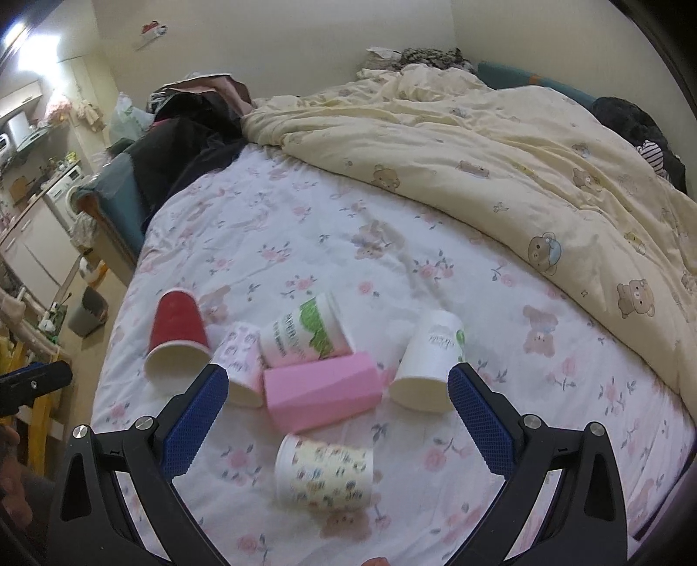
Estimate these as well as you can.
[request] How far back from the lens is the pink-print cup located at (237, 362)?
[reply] Approximately 231 millimetres.
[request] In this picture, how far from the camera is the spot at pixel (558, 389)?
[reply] Approximately 194 millimetres.
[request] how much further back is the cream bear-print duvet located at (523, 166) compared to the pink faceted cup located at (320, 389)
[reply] Approximately 149 millimetres.
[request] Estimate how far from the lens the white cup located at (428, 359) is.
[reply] Approximately 203 millimetres.
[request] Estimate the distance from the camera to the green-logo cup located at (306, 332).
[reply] Approximately 242 millimetres.
